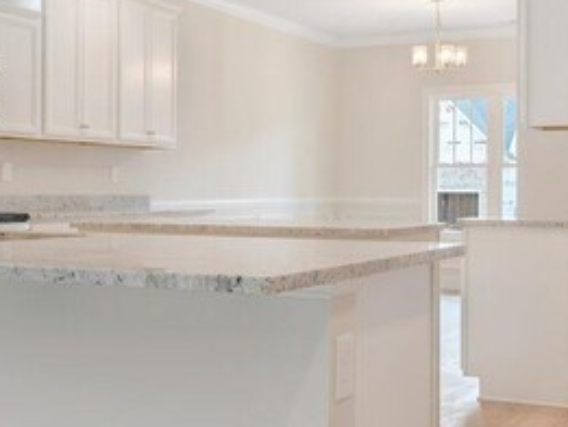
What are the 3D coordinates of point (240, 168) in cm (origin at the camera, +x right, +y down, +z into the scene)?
(-39, -41, 831)

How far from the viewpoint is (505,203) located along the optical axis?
9.26 m

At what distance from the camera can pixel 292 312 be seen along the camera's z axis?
1859 mm

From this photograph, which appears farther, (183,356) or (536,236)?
(536,236)

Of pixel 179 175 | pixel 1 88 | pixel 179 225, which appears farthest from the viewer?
pixel 179 175

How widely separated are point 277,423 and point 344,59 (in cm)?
842

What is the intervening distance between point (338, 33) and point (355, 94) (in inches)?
27.5

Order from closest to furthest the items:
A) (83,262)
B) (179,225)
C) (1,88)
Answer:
(83,262), (179,225), (1,88)

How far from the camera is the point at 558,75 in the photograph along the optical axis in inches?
182

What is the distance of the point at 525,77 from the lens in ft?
15.4

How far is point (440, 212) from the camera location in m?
9.58

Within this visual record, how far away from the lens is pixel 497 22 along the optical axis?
904 centimetres

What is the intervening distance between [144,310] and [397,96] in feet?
26.1

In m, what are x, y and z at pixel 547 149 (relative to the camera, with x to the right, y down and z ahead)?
(1.63, -0.40, 5.70)

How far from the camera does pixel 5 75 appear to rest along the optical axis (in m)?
5.26

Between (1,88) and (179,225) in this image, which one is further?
(1,88)

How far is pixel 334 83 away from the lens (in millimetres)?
9981

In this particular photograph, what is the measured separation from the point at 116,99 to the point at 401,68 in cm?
435

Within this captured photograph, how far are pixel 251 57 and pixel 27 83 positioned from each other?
3347 mm

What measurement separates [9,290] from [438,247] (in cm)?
106

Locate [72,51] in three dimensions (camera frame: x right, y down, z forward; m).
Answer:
(-1.33, -1.02, 5.76)

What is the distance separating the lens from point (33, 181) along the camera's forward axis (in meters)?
5.92

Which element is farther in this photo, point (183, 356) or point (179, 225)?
point (179, 225)
